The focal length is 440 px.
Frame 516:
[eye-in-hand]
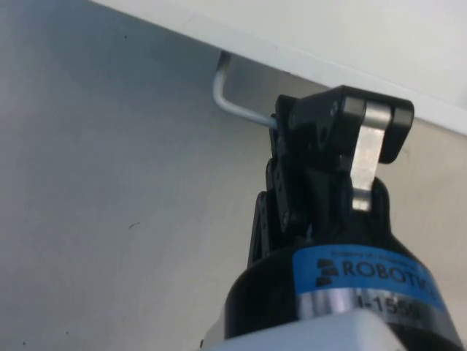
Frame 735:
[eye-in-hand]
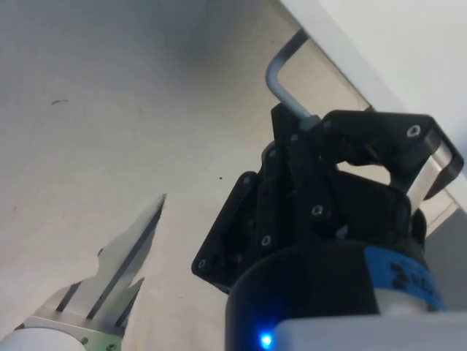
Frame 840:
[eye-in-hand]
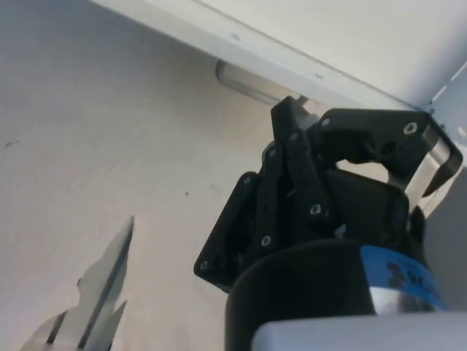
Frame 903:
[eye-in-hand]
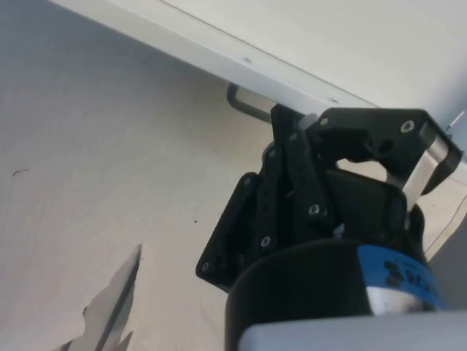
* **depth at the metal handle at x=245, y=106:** 503 millimetres.
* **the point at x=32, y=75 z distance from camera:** 431 millimetres.
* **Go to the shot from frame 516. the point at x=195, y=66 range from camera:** 508 millimetres.
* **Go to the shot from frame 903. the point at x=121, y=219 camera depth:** 507 millimetres.
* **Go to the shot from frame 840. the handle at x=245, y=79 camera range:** 513 millimetres.
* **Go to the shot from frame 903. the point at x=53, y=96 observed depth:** 443 millimetres.
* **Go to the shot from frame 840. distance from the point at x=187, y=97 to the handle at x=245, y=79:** 71 millimetres.
